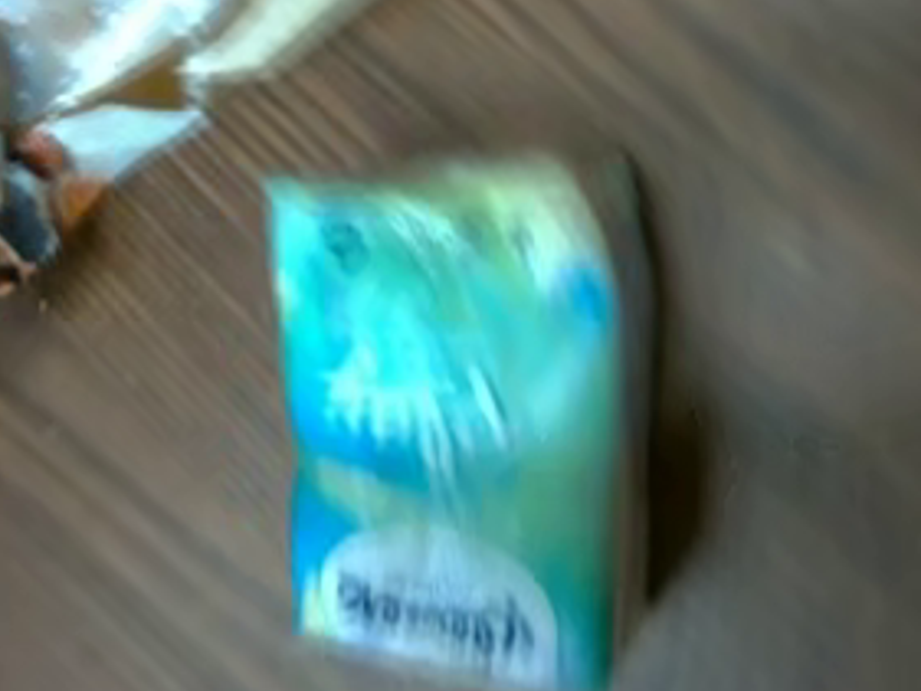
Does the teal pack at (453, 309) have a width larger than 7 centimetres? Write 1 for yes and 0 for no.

0

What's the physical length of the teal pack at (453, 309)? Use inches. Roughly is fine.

It's about 3 inches long.

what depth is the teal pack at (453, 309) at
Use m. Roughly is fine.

Roughly 0.14 metres.

